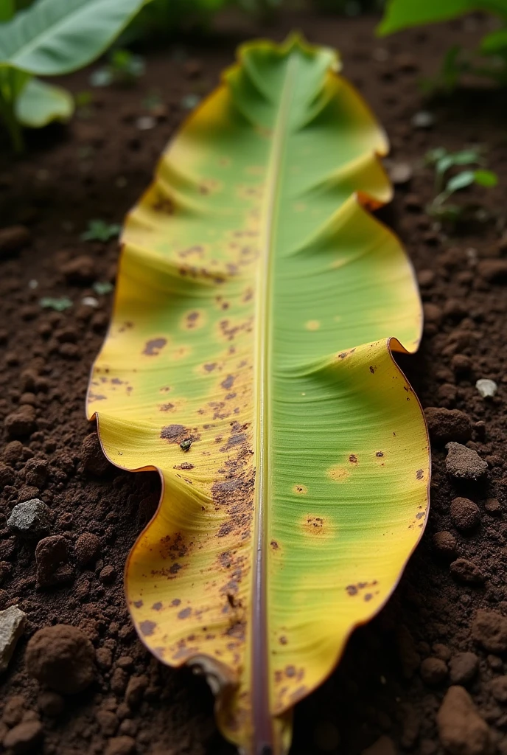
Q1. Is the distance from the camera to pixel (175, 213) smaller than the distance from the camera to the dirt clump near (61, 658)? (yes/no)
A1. No.

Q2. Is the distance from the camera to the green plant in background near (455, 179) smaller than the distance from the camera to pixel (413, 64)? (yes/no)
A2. Yes.

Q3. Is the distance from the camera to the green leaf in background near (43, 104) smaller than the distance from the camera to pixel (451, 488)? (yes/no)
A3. No.

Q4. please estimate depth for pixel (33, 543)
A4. Around 0.695 meters.

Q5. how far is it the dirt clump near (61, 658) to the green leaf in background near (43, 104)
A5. Around 0.645 meters.

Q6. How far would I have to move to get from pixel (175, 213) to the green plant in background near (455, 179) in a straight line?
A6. Around 0.267 meters.

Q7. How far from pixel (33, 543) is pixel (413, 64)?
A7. Around 0.751 meters.

